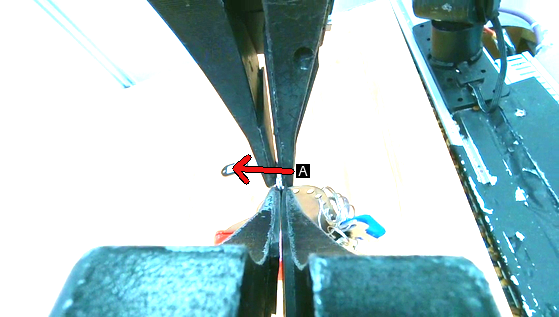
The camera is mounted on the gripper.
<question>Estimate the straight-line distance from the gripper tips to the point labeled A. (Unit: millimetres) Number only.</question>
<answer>311</answer>
